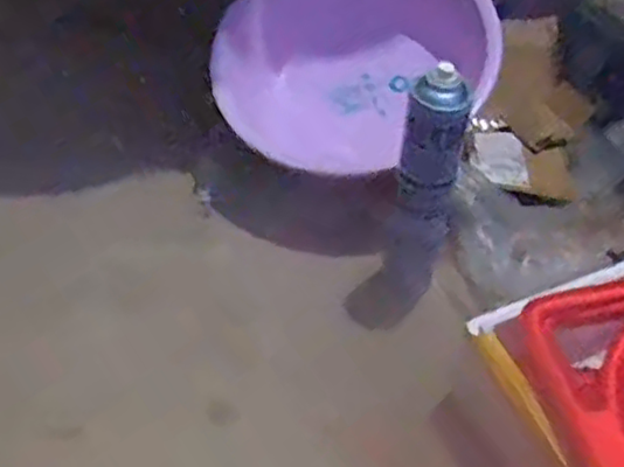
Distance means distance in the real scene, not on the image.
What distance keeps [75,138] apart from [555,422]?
669mm

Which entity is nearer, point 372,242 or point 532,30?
point 372,242

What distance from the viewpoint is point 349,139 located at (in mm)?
1187

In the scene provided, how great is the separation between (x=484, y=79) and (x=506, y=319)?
37.4cm

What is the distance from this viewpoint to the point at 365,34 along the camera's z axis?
113.0 centimetres

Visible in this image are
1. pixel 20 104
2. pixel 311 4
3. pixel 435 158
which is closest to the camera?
pixel 435 158

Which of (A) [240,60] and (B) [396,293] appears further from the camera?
(A) [240,60]

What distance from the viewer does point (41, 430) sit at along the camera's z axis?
0.873 metres

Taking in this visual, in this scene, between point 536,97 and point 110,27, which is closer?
point 110,27

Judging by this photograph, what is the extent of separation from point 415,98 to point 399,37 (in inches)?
14.45

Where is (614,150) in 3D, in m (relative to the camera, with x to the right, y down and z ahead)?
(0.460, -0.127, 1.158)

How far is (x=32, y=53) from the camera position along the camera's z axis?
945 mm

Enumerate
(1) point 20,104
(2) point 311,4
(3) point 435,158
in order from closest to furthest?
(3) point 435,158, (1) point 20,104, (2) point 311,4

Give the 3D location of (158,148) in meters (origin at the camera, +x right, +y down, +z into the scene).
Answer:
(-0.204, -0.113, 1.019)

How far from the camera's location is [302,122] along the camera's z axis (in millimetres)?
1175

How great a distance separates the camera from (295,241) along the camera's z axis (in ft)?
3.396

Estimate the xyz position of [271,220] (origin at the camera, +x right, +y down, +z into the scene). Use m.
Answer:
(-0.054, -0.018, 1.033)

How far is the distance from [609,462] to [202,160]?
617mm

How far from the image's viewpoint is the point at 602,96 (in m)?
1.171

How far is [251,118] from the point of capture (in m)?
1.161

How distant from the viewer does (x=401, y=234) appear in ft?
3.267

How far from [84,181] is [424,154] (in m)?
0.446

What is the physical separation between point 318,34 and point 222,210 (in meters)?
0.310
